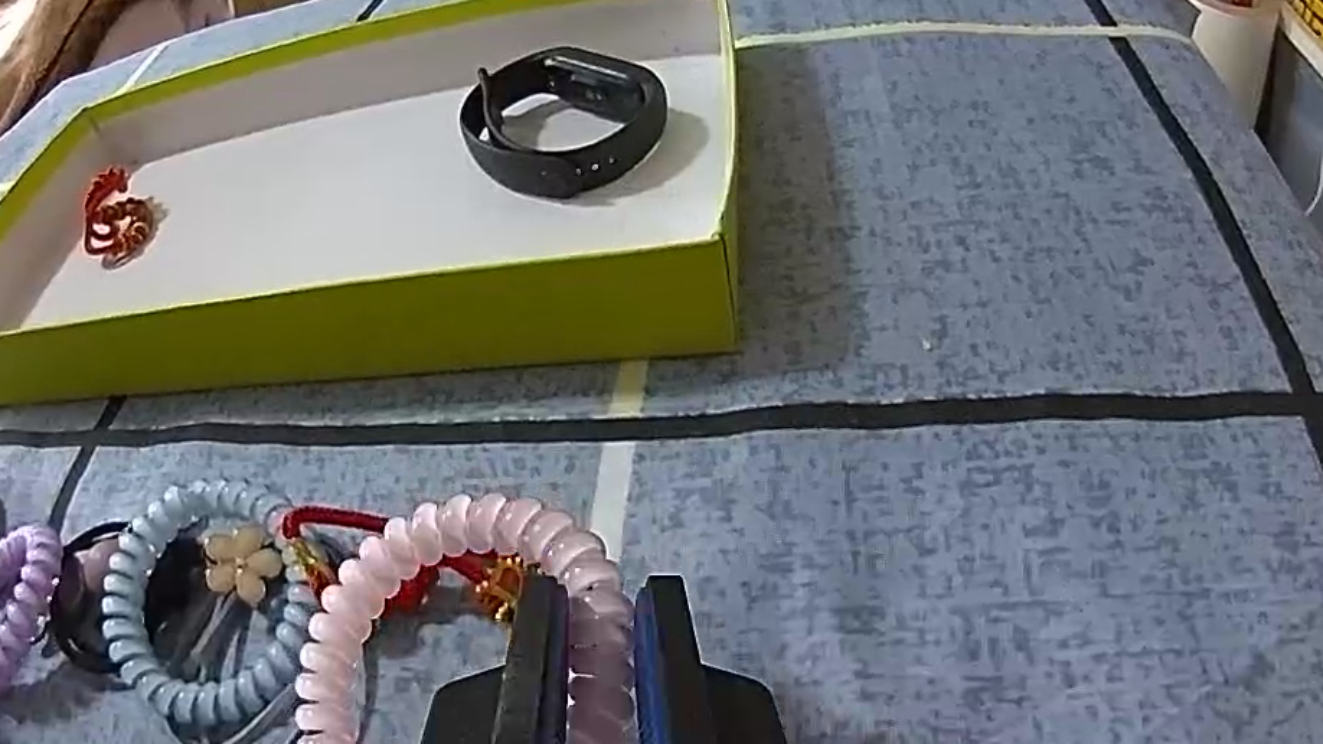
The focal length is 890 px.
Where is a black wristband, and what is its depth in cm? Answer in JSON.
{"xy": [610, 88], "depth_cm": 26.1}
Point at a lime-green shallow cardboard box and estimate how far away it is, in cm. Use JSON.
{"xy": [329, 224], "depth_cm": 26.9}
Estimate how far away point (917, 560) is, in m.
0.153
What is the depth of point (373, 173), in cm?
28.2
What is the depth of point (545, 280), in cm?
18.5
